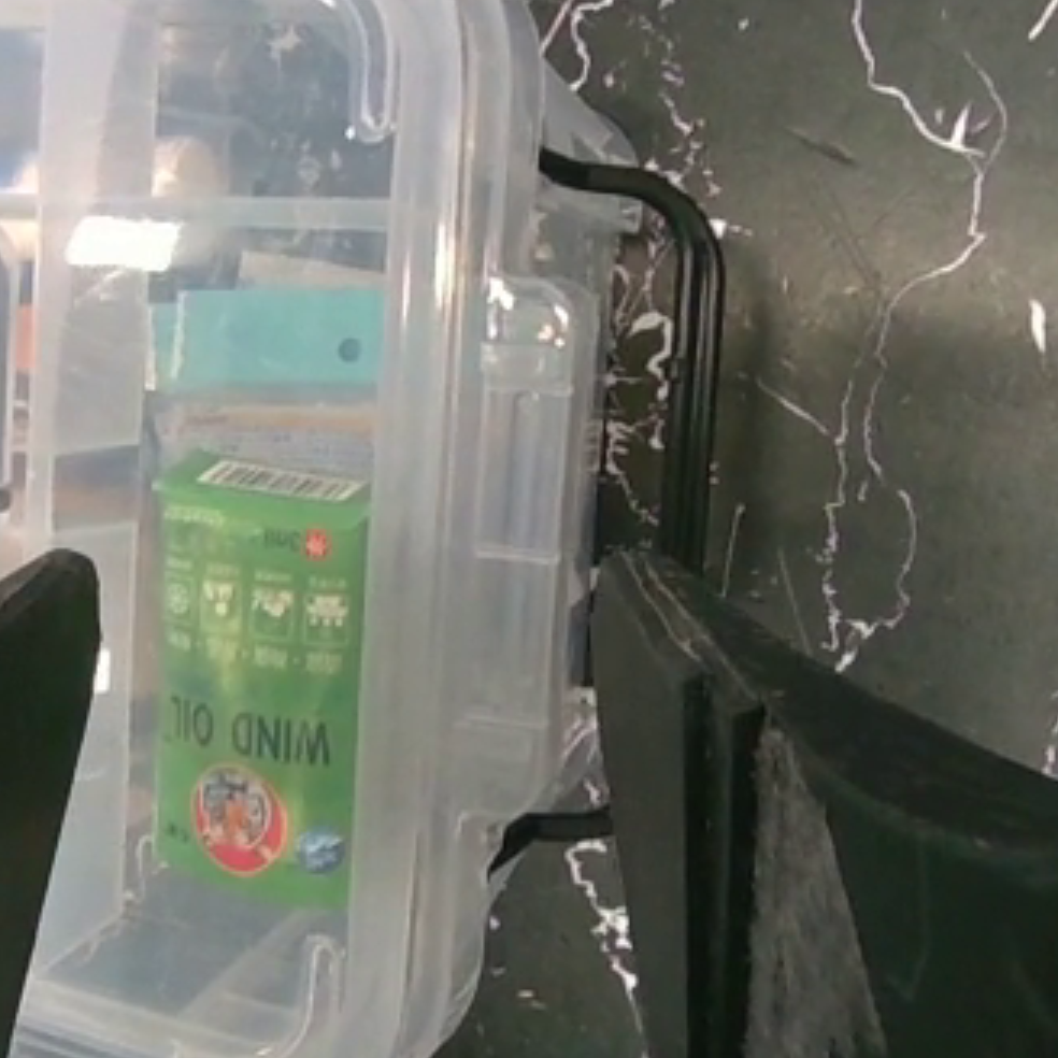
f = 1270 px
The longest side of the green box is approximately 6 centimeters.
